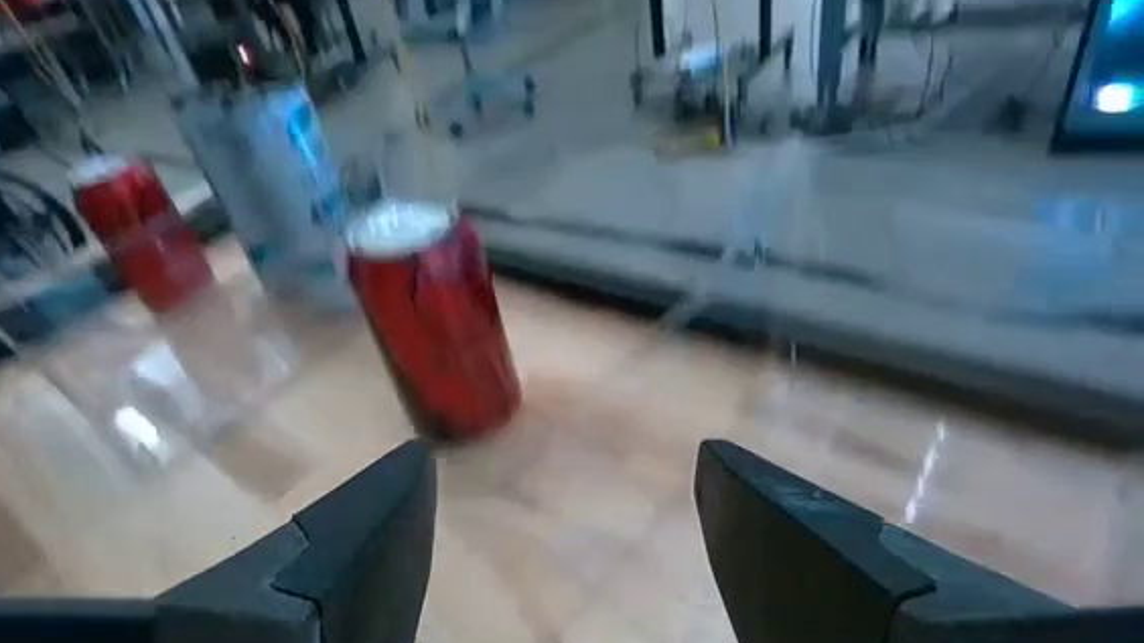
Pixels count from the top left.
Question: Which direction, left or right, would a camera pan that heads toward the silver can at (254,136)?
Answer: Left

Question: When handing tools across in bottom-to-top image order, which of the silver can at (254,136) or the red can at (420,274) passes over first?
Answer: The red can

